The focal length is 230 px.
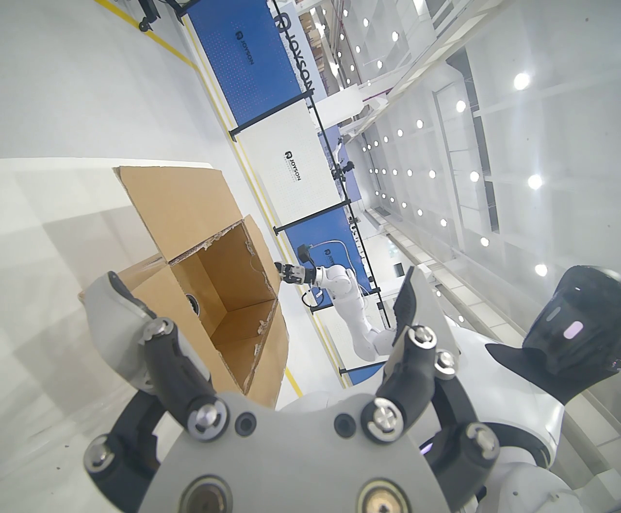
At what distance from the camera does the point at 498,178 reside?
445.1 centimetres

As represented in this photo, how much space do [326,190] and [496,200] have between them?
163.08 inches

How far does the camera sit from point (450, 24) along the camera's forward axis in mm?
3706

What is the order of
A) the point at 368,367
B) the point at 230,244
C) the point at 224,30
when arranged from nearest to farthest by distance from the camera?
the point at 230,244 < the point at 224,30 < the point at 368,367

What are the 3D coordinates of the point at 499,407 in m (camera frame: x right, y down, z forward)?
(0.352, 0.254, 0.374)

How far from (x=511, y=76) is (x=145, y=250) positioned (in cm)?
593.3

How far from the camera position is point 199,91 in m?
2.546

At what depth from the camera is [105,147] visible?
1181 mm

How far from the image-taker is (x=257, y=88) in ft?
9.140

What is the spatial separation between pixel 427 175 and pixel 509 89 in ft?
8.973

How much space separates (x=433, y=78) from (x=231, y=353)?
7.035 m

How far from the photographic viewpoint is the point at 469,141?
15.736 feet

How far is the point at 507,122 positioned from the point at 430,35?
2.300 metres

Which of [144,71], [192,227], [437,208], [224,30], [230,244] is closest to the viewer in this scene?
[192,227]

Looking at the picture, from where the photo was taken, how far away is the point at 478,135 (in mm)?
4587

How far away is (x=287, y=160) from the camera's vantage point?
9.972 feet

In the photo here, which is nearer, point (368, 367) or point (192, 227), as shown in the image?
point (192, 227)

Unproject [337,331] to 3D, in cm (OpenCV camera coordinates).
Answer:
(64.8, 112.2, 371.0)

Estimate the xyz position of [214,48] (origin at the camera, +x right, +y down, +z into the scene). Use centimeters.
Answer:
(-100.2, -258.7, 268.6)

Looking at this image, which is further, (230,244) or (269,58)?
(269,58)

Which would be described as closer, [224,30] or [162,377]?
[162,377]

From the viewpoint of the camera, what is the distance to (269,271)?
24.76 inches

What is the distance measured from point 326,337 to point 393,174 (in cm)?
595.1
